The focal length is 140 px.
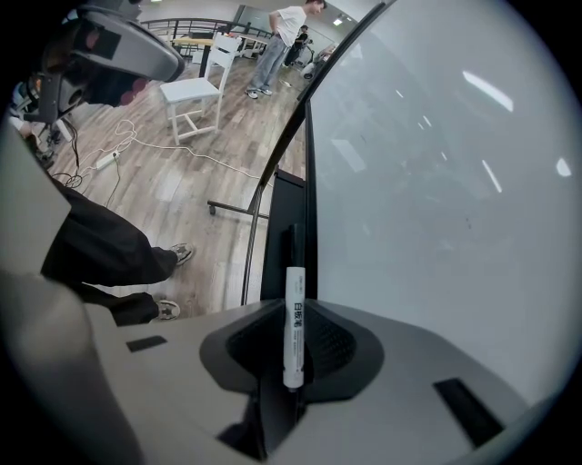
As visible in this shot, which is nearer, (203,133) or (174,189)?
(174,189)

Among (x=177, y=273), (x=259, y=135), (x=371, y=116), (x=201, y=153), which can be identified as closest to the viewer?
(x=371, y=116)

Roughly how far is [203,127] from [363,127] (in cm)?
157.7

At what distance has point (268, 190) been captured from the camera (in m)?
1.114

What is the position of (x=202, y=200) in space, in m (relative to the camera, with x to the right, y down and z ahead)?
(-0.646, -0.223, 0.849)

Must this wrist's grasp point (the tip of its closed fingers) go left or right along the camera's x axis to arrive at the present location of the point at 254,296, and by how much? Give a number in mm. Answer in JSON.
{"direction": "left", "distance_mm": 259}

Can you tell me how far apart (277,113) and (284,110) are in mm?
211

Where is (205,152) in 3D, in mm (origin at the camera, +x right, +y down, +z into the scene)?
(-753, -675, 945)

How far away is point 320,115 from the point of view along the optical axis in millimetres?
198

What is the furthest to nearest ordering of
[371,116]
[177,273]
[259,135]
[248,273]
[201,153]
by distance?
1. [259,135]
2. [201,153]
3. [177,273]
4. [248,273]
5. [371,116]

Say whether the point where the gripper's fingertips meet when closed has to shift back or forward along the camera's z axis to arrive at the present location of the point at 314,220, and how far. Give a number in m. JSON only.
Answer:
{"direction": "forward", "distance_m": 0.043}

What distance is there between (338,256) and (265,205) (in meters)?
1.012

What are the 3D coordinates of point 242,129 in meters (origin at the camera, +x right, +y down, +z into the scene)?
(-0.549, -1.084, 1.202)

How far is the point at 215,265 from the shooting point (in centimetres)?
78.6

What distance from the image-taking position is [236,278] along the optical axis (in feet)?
2.722

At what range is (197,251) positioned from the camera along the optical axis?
0.755 m

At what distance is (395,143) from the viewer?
0.244 ft

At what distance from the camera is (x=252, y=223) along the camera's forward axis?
585 millimetres

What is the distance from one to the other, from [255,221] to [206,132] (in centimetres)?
118.0

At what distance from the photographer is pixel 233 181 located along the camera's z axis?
100.2cm

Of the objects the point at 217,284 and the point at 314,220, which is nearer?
the point at 314,220

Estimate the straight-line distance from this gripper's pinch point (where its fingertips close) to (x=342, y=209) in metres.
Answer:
0.088

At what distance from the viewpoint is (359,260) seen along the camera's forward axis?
8.8cm

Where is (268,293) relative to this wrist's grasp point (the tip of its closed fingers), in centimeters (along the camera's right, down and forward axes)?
(-1.5, 0.0, 0.5)

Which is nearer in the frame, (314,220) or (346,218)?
(346,218)

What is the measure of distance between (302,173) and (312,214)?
4.647 feet

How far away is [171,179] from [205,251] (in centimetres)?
60.2
